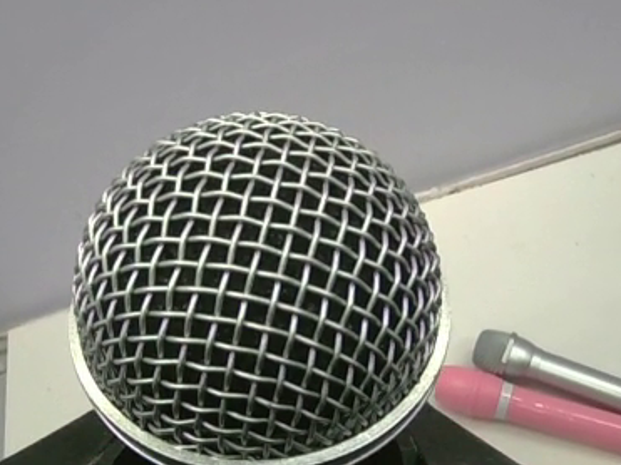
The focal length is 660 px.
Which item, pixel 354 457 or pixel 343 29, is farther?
pixel 343 29

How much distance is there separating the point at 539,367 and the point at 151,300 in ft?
1.978

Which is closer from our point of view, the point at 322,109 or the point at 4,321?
the point at 322,109

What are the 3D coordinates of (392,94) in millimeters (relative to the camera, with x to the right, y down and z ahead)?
(89, -149, 728)

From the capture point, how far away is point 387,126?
0.759 m

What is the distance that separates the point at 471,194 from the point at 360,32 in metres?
0.268

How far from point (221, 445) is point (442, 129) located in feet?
2.412

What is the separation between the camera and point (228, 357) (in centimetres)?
8.1

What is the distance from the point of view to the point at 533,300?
713mm

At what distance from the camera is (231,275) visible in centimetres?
8.3

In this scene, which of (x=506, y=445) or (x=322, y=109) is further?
(x=322, y=109)

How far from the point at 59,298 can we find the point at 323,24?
463 millimetres

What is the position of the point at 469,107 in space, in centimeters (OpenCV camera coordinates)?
(18.4, -14.3, 77.2)

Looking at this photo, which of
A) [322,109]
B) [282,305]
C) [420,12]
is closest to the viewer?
[282,305]

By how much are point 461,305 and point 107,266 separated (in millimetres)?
669

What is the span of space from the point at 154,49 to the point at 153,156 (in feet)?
1.833

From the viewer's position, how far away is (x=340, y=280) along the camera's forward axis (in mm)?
85

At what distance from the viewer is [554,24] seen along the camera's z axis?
71.8cm

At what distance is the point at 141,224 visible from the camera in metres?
0.088

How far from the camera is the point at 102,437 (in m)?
0.092

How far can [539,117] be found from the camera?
81.4 centimetres

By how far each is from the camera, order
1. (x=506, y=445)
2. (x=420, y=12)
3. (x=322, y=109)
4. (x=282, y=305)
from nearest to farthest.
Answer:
1. (x=282, y=305)
2. (x=506, y=445)
3. (x=420, y=12)
4. (x=322, y=109)

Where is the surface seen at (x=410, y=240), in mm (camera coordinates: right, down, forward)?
(14, 1, 94)
